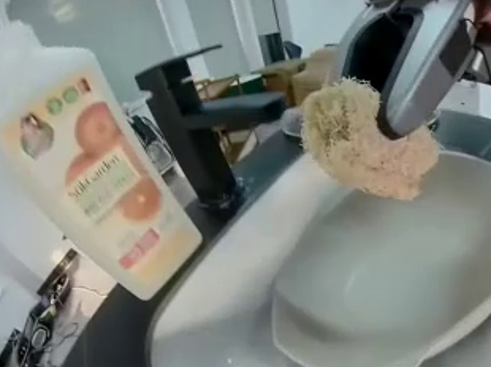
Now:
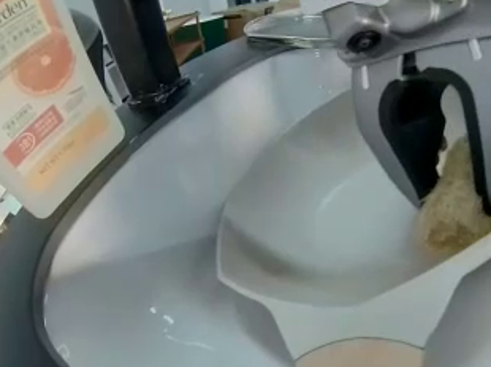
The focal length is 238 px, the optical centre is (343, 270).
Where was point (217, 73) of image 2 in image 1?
[265, 177]
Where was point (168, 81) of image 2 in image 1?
[228, 190]
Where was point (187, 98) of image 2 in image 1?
[245, 204]
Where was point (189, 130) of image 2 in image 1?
[248, 230]
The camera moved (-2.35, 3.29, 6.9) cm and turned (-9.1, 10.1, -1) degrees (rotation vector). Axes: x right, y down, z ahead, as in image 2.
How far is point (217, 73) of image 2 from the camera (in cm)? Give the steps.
In image 1: (265, 177)
Lens distortion: too large to triangulate
Depth: about 19.8 cm
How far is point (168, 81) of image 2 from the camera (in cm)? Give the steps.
In image 1: (228, 190)
Lens distortion: too large to triangulate
Depth: about 15.9 cm
